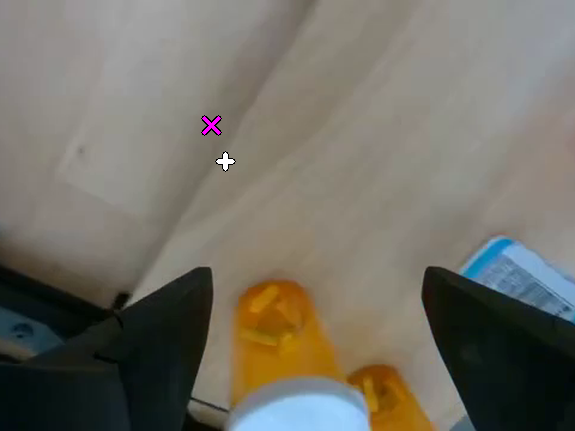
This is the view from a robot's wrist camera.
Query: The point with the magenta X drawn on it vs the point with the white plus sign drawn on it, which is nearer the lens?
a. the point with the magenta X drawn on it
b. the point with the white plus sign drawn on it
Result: b.
